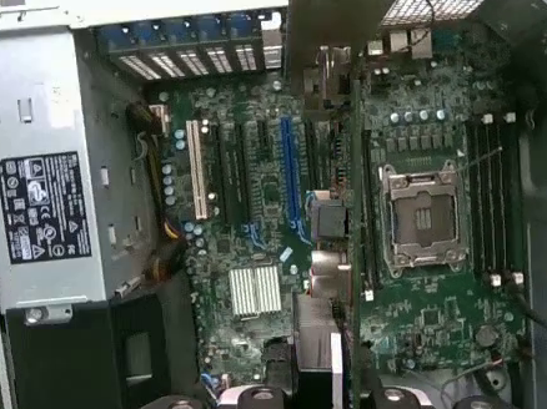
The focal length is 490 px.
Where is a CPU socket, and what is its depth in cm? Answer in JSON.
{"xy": [422, 235], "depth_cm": 44.5}
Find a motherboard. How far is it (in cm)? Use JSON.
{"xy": [256, 172], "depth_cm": 44.2}
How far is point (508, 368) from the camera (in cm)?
47.5
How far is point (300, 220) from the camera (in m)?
0.437
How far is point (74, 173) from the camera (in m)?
0.296
